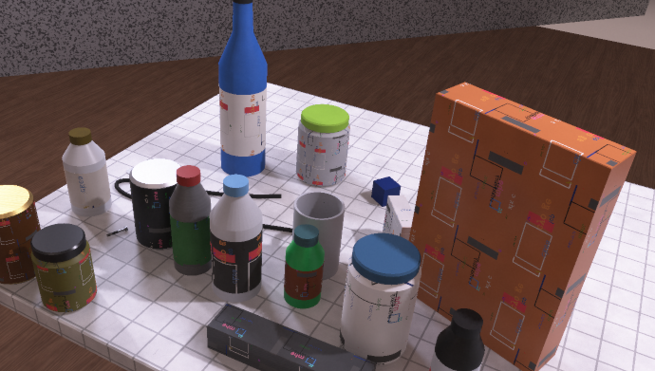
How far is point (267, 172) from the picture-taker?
3.488 ft

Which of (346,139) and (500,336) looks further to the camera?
(346,139)

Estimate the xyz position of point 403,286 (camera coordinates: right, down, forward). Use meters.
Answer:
(0.081, 0.106, 0.659)

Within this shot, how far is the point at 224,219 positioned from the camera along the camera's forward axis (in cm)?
73.1

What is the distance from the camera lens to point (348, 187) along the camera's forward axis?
41.00 inches

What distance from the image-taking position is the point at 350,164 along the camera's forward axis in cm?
110.5

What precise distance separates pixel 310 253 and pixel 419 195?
0.15 meters

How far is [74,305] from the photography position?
74.5 cm

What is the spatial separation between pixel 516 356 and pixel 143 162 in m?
0.54

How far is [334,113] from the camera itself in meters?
1.01

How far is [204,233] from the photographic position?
2.626 ft

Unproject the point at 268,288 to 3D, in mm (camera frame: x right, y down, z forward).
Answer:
(-78, 137, 817)

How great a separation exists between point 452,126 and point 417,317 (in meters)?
0.26

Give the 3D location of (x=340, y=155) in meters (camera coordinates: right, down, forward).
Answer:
(0.021, -0.049, 1.010)

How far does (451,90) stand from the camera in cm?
69.7

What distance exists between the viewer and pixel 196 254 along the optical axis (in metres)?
0.81

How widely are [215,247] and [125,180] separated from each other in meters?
0.32

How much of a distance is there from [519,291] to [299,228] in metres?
0.26

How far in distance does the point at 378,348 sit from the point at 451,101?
0.29 m
